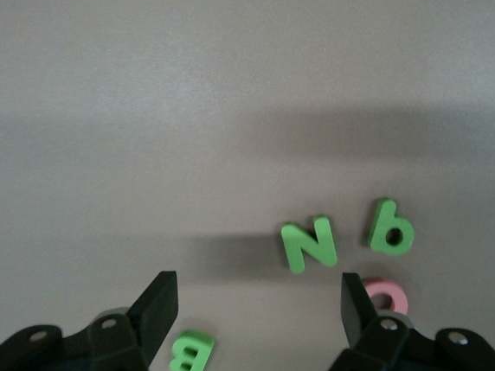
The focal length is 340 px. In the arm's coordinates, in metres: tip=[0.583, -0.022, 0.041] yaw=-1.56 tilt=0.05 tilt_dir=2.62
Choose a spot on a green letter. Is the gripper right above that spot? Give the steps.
Green letter: pixel (297, 239)
Where the gripper would land: (265, 256)
Offset right in the image ~ 0.020 m
Offset up in the image ~ 0.013 m
Image right, in the arm's axes = (cos(yaw), sin(yaw)) = (cos(-1.56), sin(-1.56)) = (0.011, -1.000)
Image up, in the arm's axes = (-sin(yaw), cos(yaw)) = (1.000, 0.011)
Move = offset right * image right + offset up * image up = 0.020 * (0.011, -1.000) + 0.013 * (1.000, 0.011) = (0.013, -0.020) m
Target = tip + move = (0.583, -0.022) + (0.013, -0.020) = (0.596, -0.042) m
Distance to move = sqrt(0.013**2 + (-0.020)**2) = 0.024 m
Lined up (within 0.02 m)? 0.024 >= 0.02, so no
